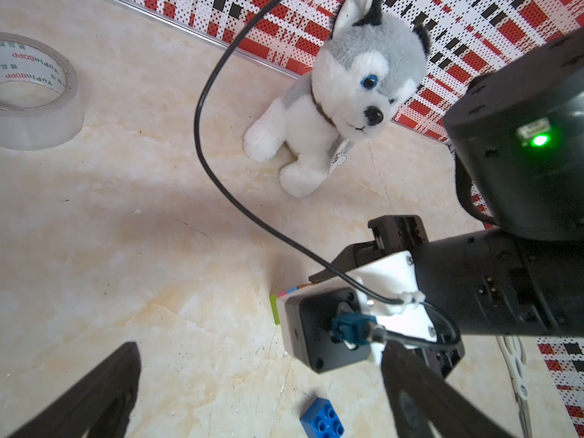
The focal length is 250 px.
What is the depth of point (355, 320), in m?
0.110
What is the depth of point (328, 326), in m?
0.121
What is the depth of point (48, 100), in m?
0.276
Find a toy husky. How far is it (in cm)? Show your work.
Position in the image: (343, 100)
Opposite edges: (308, 72), (383, 128)
Apparent size = √((383 − 308)² + (128 − 72)²) = 94 px
Actual size ≈ 10.1 cm
Distance = focal length × actual size ÷ apparent size = 250 × 10.1 ÷ 94 = 26.9 cm
